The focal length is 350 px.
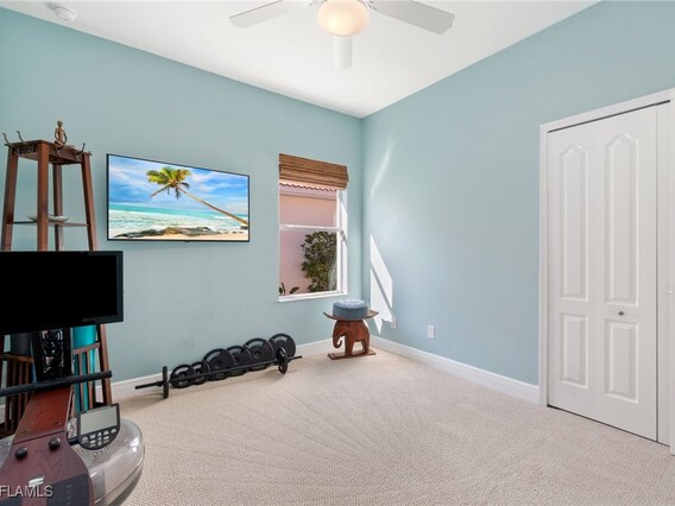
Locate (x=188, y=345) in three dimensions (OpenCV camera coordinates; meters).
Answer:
(-1.34, 0.83, 3.20)

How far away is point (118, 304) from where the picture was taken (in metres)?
1.66

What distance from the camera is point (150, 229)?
297 centimetres

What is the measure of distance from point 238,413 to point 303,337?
1390 millimetres

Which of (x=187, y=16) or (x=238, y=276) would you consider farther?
(x=238, y=276)

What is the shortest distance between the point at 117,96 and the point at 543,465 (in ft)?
12.8

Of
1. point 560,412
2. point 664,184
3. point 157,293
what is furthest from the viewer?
point 157,293

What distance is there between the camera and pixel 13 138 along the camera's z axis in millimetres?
2512

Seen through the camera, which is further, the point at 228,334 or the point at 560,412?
the point at 228,334

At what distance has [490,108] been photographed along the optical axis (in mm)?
2972

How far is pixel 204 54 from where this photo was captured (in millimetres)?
3001

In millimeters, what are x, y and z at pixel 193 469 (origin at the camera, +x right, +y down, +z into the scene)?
(-786, 1184, 1940)

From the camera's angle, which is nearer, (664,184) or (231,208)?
(664,184)

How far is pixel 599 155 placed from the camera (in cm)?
232

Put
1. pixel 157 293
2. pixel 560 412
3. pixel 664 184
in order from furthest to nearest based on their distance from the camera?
pixel 157 293
pixel 560 412
pixel 664 184

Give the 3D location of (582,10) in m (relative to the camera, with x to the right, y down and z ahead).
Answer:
(1.71, -1.69, 2.36)

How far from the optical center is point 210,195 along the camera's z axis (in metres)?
3.27

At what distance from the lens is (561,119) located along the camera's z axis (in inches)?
98.5

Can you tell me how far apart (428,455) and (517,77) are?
9.42 feet

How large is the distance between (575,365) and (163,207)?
136 inches

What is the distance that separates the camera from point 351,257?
4364 mm

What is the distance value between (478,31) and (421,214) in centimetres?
165

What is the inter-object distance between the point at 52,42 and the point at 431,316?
3.85m
